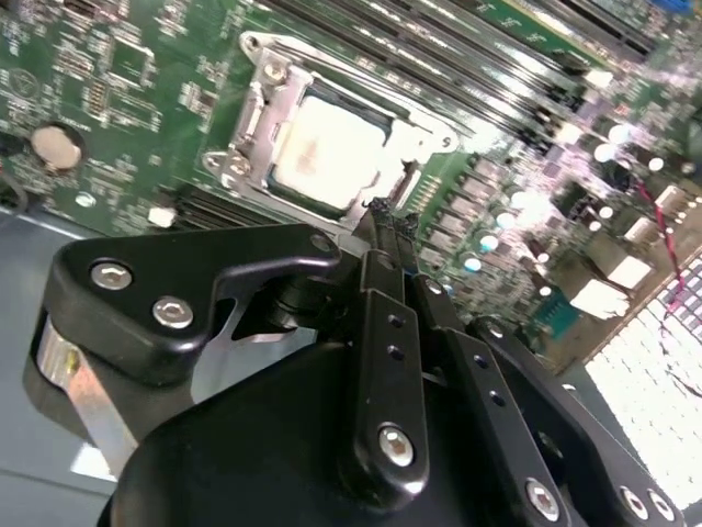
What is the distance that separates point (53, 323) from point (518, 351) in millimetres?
102

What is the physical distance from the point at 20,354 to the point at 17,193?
91 millimetres

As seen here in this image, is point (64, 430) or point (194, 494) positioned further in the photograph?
point (64, 430)

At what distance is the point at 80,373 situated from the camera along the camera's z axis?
7.0 cm

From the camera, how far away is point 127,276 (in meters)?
0.073

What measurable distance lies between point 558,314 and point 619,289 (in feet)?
0.132

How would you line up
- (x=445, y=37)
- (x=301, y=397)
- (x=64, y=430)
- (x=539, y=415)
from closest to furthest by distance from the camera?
(x=301, y=397), (x=539, y=415), (x=64, y=430), (x=445, y=37)

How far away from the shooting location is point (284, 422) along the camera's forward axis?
66 mm

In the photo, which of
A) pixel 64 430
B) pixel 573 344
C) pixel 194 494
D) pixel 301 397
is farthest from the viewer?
pixel 573 344

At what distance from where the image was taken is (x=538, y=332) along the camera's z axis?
0.256 metres

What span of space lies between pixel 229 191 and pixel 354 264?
4.46 inches

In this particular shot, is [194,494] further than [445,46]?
No

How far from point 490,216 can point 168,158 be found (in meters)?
0.159

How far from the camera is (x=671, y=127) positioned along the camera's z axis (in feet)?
0.646

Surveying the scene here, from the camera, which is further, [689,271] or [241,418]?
[689,271]

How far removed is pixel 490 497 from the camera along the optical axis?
66 mm

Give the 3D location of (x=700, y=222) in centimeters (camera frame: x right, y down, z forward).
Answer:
(15.8, -1.7, 19.3)

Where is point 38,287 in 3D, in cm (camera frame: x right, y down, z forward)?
(-13.3, 1.1, 18.5)

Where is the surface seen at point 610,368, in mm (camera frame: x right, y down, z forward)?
(127, 52, 210)

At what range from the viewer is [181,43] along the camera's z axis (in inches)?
7.02

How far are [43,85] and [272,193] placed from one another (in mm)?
108

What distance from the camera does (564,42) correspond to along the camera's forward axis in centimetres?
17.6

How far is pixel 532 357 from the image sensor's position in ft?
0.371
